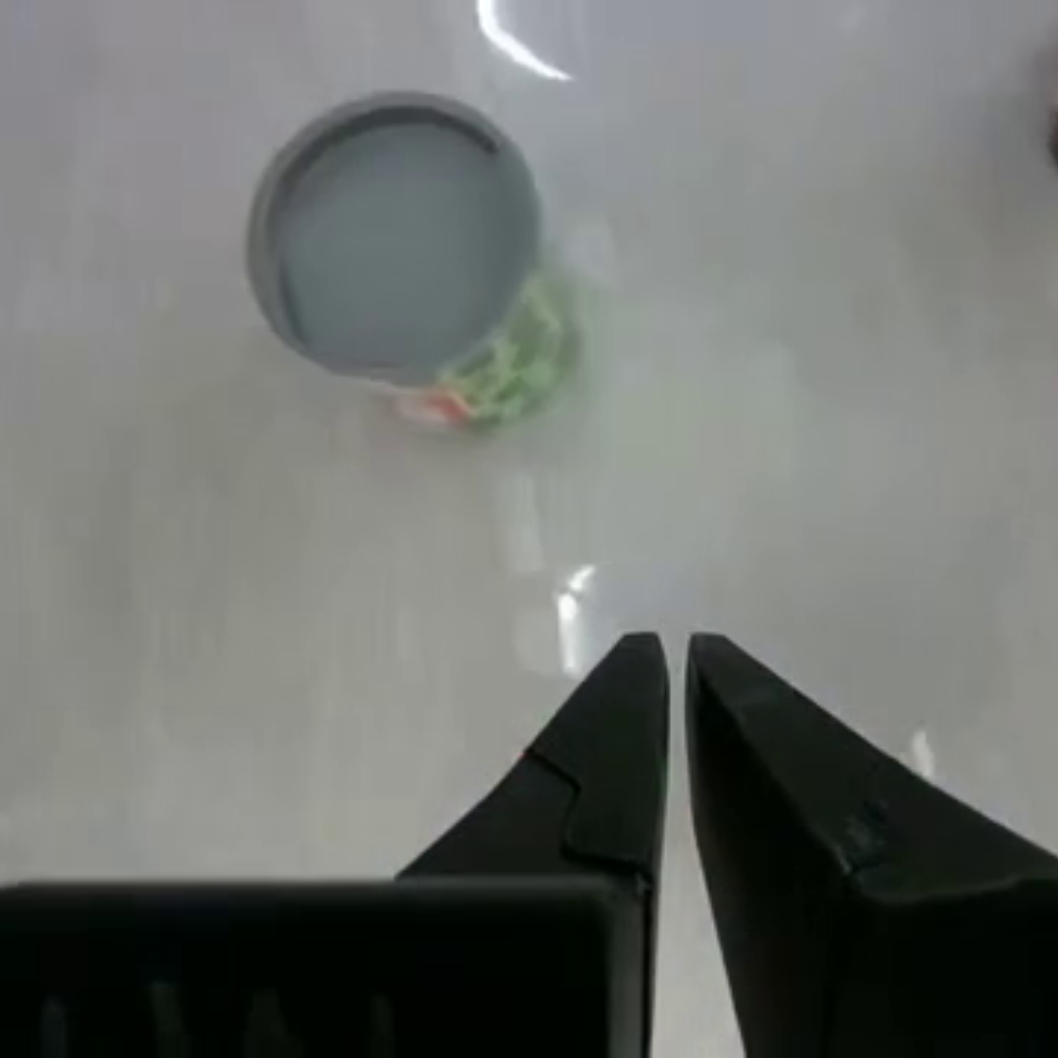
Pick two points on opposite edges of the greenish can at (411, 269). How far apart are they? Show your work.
Actual size ~ 6.0 cm
Edge pixels: (272, 323), (538, 221)
Apparent size = sqrt((538 - 272)**2 + (323 - 221)**2) = 285 px
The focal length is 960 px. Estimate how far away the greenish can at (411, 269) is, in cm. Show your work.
Distance from the camera = focal length * actual size / apparent size = 960 * 6.0 / 285 = 20.2 cm
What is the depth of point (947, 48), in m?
0.257
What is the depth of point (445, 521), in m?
0.253
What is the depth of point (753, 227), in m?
0.256
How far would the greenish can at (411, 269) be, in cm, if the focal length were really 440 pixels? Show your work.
Distance from the camera = focal length * actual size / apparent size = 440 * 6.0 / 285 = 9.3 cm
